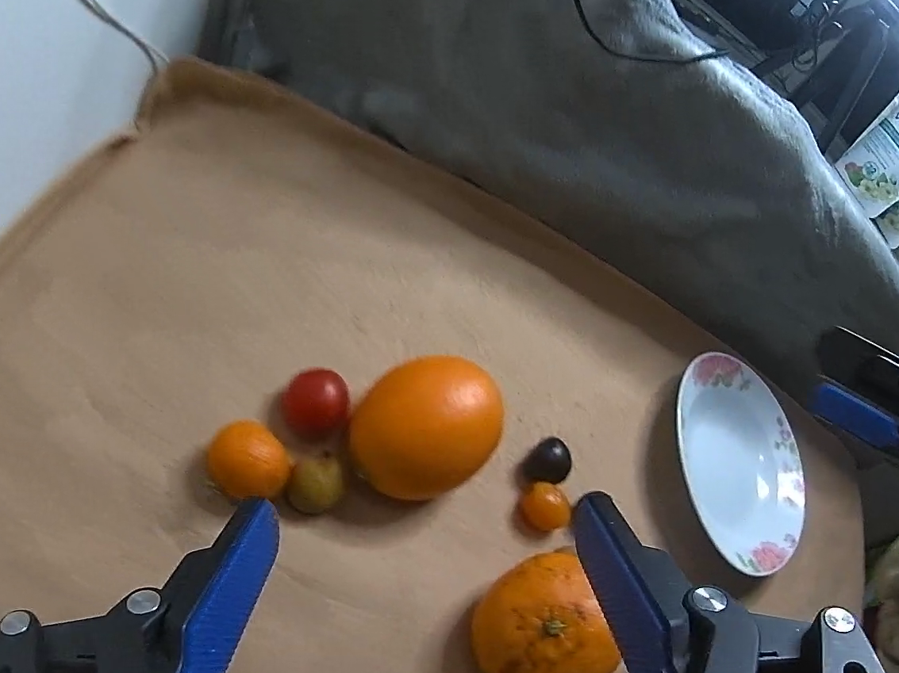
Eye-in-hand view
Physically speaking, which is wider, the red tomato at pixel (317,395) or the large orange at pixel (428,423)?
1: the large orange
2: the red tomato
1: the large orange
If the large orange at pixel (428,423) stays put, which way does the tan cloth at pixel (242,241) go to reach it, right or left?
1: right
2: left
1: right
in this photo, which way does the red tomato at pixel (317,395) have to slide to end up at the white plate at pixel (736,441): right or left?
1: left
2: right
2: right
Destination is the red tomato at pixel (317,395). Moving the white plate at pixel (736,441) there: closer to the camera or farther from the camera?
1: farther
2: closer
2: closer
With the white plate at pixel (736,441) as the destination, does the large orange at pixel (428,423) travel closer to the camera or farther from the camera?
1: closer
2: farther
2: farther
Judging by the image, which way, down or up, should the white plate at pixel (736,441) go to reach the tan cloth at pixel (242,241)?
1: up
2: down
1: up
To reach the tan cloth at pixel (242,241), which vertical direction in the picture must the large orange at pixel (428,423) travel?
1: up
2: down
1: up
